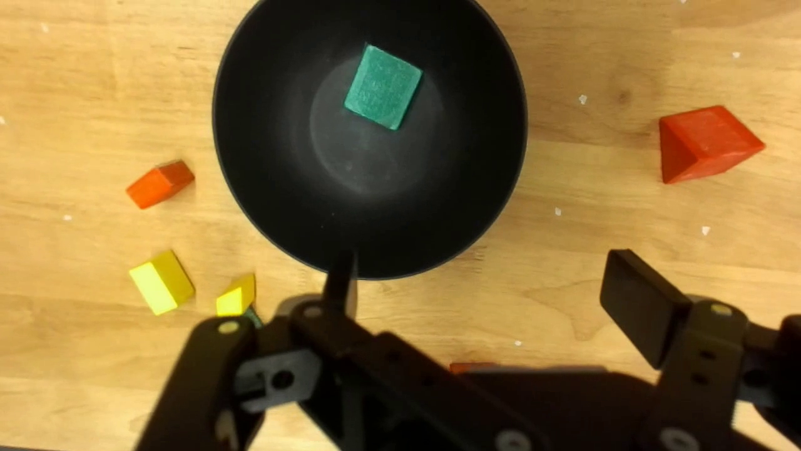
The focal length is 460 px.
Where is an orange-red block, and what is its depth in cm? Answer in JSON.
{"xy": [160, 184], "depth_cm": 29.3}
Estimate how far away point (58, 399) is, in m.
0.38
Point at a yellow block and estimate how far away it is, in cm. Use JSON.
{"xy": [163, 282], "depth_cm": 31.9}
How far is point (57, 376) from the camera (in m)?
0.38
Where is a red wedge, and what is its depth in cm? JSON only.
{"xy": [706, 141], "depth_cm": 27.9}
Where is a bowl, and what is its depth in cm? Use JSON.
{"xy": [369, 168], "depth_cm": 31.5}
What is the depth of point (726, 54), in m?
0.29
